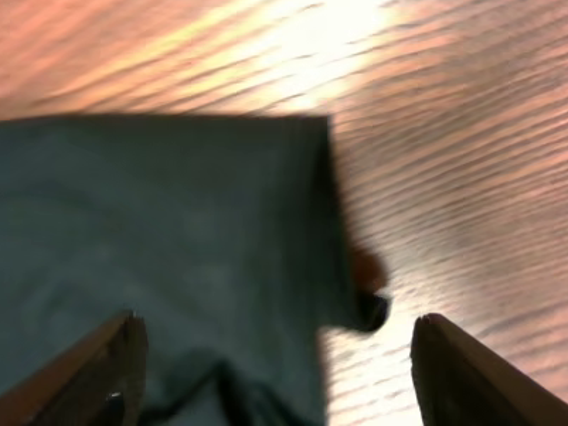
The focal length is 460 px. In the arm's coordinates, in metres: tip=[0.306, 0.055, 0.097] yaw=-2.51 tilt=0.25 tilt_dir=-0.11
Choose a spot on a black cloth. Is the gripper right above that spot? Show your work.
Black cloth: pixel (19, 227)
Going straight down, the gripper lands at: (326, 188)
Error right in the image ≈ -0.157 m
Error up in the image ≈ -0.032 m
Image right, in the arm's axes = (cos(yaw), sin(yaw)) = (cos(-2.51), sin(-2.51)) = (-0.807, -0.590)
Image up, in the arm's axes = (-sin(yaw), cos(yaw)) = (0.590, -0.807)
Move = error right × image right + error up × image up = -0.157 × (-0.807, -0.590) + (-0.032) × (0.590, -0.807) = (0.108, 0.118) m
Target = tip + move = (0.306, 0.055) + (0.108, 0.118) = (0.414, 0.173) m
Distance to move = √(0.108² + 0.118²) = 0.160 m
Lined up (within 0.02 m)? 0.160 ≥ 0.02, so no
